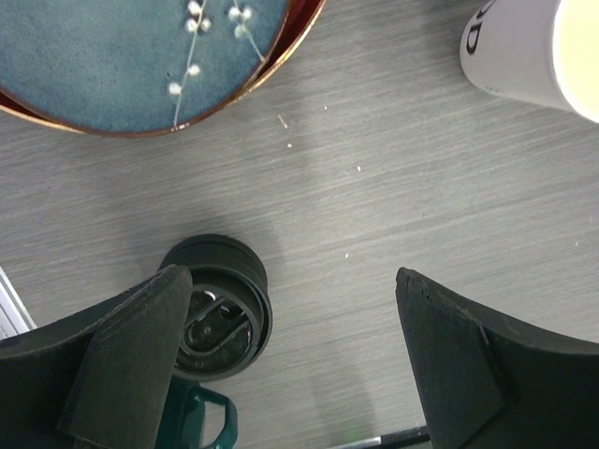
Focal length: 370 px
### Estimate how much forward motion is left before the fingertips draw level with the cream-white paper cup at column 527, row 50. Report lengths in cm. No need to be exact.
I'd say 9 cm.

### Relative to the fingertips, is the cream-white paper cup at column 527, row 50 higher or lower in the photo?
The cream-white paper cup at column 527, row 50 is higher in the photo.

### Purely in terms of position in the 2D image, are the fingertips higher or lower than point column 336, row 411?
The fingertips are higher in the 2D image.

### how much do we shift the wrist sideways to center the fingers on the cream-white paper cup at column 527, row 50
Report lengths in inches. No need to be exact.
4 in right to line up with the cream-white paper cup at column 527, row 50.

